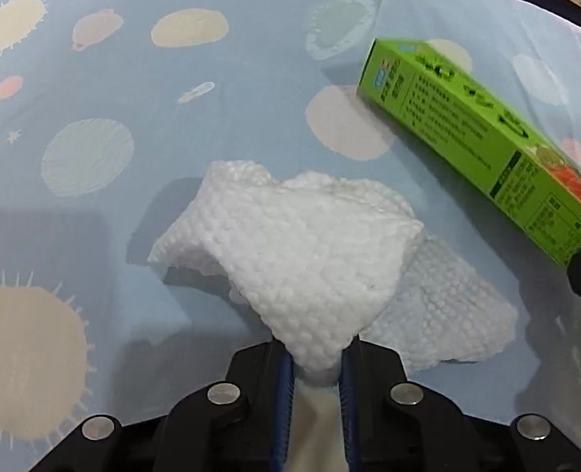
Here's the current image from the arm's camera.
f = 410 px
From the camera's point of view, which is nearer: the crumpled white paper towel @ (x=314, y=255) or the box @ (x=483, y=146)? crumpled white paper towel
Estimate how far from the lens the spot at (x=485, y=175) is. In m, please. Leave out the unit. 0.150
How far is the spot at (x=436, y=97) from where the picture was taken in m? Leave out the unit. 0.156
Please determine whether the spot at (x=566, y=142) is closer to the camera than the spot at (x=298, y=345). no
